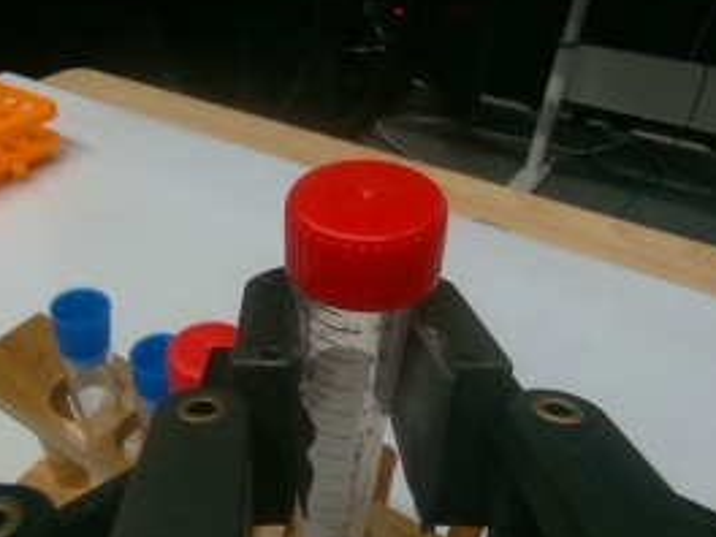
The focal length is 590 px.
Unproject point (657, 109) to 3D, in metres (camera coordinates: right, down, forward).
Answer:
(0.756, -0.404, 1.615)

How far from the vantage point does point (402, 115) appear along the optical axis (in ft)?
7.128

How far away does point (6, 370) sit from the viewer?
0.182 m

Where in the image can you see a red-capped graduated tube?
(362, 370)

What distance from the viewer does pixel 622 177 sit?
6.160ft

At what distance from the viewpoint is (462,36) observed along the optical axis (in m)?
1.783

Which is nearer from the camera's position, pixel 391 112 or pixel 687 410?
pixel 687 410

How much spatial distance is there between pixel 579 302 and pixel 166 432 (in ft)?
1.131

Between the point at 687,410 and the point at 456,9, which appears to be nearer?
the point at 687,410

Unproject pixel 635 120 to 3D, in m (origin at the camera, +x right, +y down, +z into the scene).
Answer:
(0.888, -0.477, 2.038)

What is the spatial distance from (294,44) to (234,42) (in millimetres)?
174

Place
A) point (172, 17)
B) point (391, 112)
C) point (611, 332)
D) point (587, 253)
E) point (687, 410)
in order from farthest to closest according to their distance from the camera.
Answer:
point (391, 112) > point (172, 17) > point (587, 253) > point (611, 332) > point (687, 410)

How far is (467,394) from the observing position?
0.075 meters

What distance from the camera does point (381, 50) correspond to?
196.7 cm

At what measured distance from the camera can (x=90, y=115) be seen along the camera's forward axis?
54.5 centimetres

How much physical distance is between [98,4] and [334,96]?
2.266 feet

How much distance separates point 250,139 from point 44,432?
43.5 centimetres

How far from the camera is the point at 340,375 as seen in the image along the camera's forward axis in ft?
0.268
